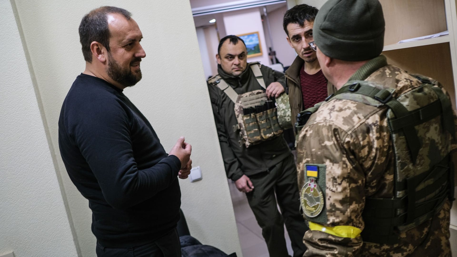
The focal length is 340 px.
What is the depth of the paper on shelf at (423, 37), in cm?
149.3
